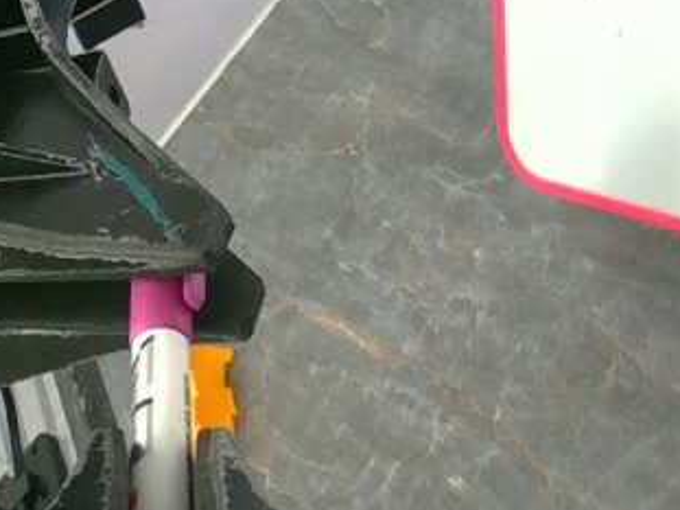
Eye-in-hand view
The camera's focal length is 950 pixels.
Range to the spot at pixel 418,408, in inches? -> 16.9 inches from the camera.
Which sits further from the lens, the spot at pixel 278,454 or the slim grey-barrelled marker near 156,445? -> The spot at pixel 278,454.
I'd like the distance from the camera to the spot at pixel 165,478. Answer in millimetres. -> Approximately 115 millimetres.
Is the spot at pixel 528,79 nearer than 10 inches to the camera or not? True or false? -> False
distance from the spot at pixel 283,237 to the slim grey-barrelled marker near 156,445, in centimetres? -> That's roughly 42.2 centimetres.
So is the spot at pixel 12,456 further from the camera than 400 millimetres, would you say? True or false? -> True
